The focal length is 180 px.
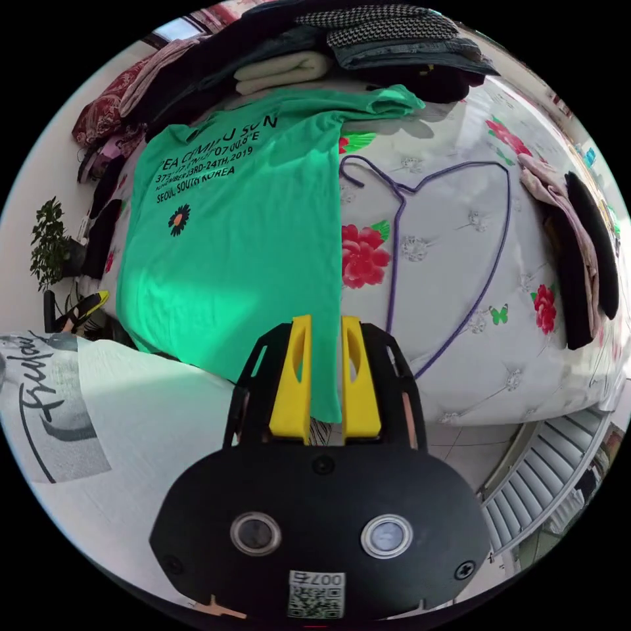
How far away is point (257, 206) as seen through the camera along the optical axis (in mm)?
209

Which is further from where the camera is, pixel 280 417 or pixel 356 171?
pixel 356 171

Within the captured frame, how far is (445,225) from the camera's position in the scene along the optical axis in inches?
6.70

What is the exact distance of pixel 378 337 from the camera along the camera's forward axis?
0.096 metres

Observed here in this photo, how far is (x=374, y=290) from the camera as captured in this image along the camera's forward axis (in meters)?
0.190

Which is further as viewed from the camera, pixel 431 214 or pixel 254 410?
pixel 431 214

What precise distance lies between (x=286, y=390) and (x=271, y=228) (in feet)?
0.657

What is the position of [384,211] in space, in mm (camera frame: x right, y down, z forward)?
(79, -130, 184)

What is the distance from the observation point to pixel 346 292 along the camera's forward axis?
0.644 feet

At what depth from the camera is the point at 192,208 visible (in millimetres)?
240

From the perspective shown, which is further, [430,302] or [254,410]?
[430,302]

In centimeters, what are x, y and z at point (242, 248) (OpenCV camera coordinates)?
(-9.6, -9.6, 21.6)

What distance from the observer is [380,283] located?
0.619 feet

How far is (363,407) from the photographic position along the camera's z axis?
0.065 m

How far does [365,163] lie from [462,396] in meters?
0.319

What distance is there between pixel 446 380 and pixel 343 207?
9.29 inches

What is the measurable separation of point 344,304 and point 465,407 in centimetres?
20.5

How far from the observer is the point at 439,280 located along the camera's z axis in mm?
175

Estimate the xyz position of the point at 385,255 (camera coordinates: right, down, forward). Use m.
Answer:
(0.075, -0.074, 0.187)

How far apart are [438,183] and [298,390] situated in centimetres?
28.3

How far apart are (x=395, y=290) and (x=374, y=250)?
5.1 cm
